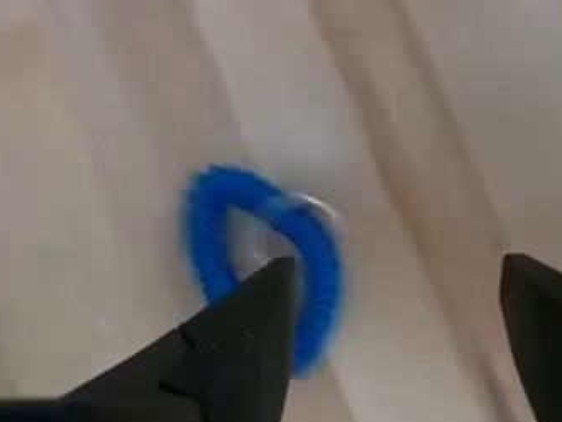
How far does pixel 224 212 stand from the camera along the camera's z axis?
0.532ft

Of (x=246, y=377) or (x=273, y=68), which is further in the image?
(x=273, y=68)

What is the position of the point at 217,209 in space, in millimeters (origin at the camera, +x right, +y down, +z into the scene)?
(-17, -1, 161)

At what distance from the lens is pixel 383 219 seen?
0.16 m

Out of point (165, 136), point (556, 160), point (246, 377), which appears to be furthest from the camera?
point (165, 136)

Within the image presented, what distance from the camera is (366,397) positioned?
162mm

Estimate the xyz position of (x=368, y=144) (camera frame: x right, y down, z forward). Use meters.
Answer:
(0.025, -0.019, 0.158)

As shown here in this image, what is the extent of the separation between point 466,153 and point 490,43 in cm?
3.2

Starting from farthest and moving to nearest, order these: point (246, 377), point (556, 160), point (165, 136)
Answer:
point (165, 136) → point (556, 160) → point (246, 377)

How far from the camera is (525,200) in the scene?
0.15 metres

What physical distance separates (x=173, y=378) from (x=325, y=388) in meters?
0.11

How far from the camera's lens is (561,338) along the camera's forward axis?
7.9cm

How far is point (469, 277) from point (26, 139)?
0.14 meters

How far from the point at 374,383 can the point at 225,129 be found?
3.39 inches

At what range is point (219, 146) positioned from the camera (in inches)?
6.55

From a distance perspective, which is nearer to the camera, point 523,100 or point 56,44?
point 523,100

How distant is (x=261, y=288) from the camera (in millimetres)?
90

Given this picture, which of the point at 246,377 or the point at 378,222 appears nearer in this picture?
the point at 246,377

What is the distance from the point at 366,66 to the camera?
15.7cm

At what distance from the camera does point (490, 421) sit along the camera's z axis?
0.16 meters

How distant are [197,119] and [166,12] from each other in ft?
0.11

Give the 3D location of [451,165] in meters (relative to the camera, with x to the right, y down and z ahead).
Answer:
(0.049, -0.013, 0.154)

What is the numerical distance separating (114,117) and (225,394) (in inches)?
4.89
